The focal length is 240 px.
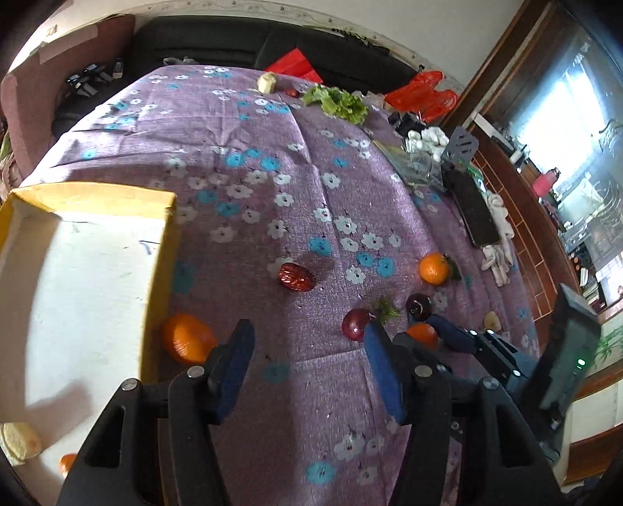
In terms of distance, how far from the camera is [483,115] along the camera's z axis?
89.4 cm

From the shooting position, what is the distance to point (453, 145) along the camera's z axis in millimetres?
332

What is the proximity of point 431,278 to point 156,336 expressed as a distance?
0.848 feet

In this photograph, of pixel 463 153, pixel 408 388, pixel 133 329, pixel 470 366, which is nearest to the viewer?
pixel 408 388

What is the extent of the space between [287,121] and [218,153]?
0.484 ft

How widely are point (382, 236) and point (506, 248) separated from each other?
0.289 m

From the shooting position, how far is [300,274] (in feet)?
0.612

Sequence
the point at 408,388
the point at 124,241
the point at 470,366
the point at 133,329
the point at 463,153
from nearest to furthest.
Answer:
the point at 408,388 → the point at 133,329 → the point at 124,241 → the point at 470,366 → the point at 463,153

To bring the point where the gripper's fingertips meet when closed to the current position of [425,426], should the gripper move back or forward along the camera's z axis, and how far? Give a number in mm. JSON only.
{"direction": "back", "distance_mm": 80}

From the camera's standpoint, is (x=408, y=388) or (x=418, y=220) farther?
(x=418, y=220)

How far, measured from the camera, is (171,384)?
0.209 ft

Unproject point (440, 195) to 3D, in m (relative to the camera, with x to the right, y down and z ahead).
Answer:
(0.229, -0.117, 0.366)

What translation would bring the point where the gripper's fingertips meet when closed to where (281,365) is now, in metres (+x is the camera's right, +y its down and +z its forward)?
(-0.021, 0.040, 0.031)

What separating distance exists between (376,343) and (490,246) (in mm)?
361

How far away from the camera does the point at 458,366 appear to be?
0.208 meters

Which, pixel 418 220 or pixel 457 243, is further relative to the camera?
pixel 457 243

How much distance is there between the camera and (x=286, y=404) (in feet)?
0.484

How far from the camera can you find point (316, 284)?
20.4cm

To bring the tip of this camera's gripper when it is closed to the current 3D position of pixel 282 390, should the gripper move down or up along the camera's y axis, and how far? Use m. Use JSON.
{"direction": "down", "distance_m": 0.056}

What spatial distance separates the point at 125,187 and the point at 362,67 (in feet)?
4.677

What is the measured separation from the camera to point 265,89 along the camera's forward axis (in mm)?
362

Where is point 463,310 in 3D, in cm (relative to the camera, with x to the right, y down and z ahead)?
(18.8, 6.0, 24.7)

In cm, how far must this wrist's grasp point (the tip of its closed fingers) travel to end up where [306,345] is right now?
5.3

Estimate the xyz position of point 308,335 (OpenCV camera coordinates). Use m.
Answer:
(-0.001, 0.057, 0.180)

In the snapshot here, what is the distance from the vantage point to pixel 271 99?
358 mm

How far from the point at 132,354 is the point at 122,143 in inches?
9.92

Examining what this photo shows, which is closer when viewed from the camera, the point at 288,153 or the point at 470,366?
the point at 470,366
